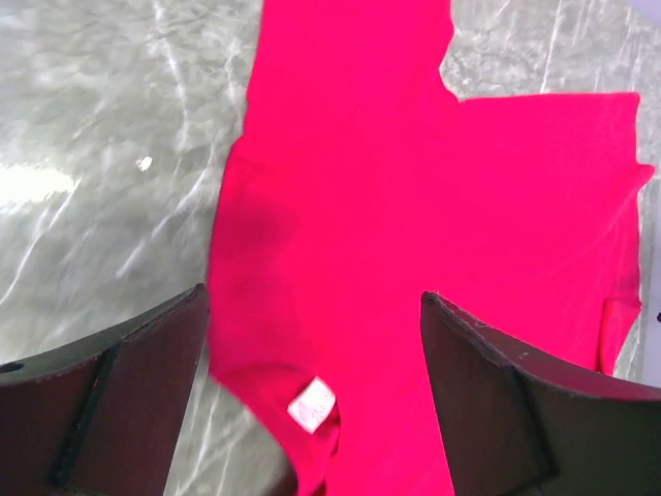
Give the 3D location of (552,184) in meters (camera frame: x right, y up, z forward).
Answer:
(0.260, 0.077, 0.467)

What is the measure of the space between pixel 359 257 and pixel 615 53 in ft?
1.633

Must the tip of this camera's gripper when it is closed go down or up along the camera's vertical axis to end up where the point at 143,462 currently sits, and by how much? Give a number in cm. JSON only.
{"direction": "down", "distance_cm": 3.5}

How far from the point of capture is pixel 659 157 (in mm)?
644

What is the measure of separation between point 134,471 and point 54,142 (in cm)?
18.6

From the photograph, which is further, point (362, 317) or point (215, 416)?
point (362, 317)

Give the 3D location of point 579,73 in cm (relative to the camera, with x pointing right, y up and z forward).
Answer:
(30.8, 21.7, 49.0)

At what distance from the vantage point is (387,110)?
0.325 metres

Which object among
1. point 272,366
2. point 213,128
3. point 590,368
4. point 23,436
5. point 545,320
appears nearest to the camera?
point 23,436

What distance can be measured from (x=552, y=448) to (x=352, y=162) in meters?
0.266

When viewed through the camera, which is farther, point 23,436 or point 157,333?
point 157,333

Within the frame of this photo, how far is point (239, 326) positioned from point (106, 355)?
184mm

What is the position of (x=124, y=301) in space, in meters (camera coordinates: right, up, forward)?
(-0.119, -0.029, 0.234)

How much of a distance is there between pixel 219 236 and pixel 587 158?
483 mm

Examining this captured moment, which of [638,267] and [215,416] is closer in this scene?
[215,416]

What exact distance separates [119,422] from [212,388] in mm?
191

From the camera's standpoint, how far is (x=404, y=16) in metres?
0.325

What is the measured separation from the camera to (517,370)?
0.078 metres

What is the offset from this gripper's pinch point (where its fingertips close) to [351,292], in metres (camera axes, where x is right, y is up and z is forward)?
(0.024, -0.016, 0.169)

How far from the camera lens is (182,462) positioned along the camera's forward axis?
260 mm

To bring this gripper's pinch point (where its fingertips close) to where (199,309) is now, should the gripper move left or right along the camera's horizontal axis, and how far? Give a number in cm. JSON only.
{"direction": "left", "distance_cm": 3.9}

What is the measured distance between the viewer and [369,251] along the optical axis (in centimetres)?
32.6

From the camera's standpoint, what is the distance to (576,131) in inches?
19.40

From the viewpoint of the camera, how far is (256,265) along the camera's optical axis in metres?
0.273

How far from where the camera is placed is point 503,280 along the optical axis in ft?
1.412

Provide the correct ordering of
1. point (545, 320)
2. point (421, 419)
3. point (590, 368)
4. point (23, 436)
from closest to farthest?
1. point (23, 436)
2. point (421, 419)
3. point (545, 320)
4. point (590, 368)

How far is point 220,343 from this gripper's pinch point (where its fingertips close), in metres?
0.131
